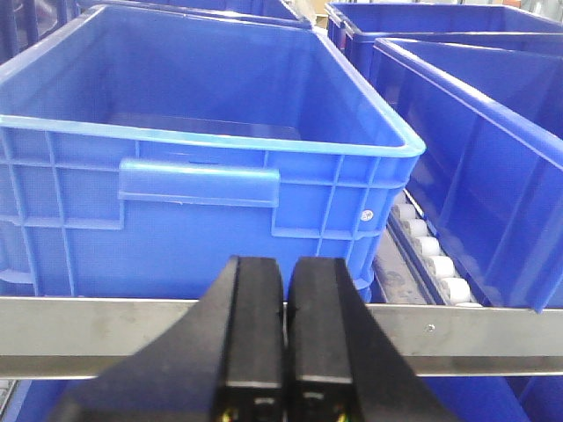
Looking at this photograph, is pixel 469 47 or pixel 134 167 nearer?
pixel 134 167

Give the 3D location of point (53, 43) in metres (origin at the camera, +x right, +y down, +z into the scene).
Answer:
(-0.211, -0.141, 0.422)

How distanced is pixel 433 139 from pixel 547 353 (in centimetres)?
25.1

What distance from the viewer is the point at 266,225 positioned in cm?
31.9

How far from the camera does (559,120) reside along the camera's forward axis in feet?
2.42

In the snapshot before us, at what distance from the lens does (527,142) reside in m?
0.35

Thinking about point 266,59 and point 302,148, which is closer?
point 302,148

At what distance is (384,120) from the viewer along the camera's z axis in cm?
35.7

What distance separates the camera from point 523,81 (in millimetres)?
779

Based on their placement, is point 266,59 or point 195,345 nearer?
point 195,345

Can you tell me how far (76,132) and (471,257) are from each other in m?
0.38

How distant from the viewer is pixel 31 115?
14.45 inches

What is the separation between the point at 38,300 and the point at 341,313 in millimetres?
310

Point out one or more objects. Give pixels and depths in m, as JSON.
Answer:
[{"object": "rail", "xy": [493, 334], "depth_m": 0.396}, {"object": "large blue crate", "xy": [194, 176], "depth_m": 0.282}]

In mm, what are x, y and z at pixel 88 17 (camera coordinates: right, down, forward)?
(-223, -211, 533)

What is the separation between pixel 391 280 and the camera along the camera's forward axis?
15.78 inches

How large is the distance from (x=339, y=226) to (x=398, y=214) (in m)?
0.25

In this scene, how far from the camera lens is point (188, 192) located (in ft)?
0.94
